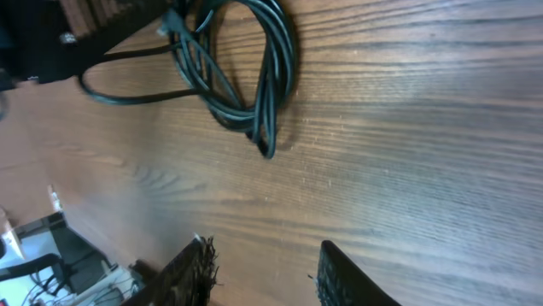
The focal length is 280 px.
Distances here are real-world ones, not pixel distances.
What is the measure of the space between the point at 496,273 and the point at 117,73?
0.40 m

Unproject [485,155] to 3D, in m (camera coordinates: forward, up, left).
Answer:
(0.145, -0.002, -0.112)

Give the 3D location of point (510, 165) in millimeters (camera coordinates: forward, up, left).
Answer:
(140, -6, -121)

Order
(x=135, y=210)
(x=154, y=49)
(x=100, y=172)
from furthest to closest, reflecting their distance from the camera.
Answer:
(x=100, y=172) > (x=135, y=210) > (x=154, y=49)

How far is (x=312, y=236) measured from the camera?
0.23 m

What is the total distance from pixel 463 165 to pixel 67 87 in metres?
0.55

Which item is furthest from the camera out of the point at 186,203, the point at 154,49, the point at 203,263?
the point at 186,203

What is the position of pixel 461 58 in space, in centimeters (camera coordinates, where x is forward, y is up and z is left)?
(13.8, 4.7, -9.5)

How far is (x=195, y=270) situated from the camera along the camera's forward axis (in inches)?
2.88

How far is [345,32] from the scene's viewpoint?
0.17m

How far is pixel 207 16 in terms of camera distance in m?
0.22

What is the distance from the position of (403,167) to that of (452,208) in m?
0.04

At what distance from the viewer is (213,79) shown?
242 millimetres

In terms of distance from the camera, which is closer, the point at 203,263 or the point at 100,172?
the point at 203,263

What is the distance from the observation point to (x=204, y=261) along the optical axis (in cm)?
8.1

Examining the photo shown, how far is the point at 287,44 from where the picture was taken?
18.1 centimetres

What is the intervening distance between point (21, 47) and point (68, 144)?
18.85 inches

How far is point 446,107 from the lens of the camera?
14.8 cm

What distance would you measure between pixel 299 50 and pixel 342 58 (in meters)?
0.03

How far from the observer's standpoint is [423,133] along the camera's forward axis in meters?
0.16

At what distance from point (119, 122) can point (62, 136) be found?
0.27m

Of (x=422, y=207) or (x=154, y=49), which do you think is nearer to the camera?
(x=422, y=207)

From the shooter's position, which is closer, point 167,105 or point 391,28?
point 391,28
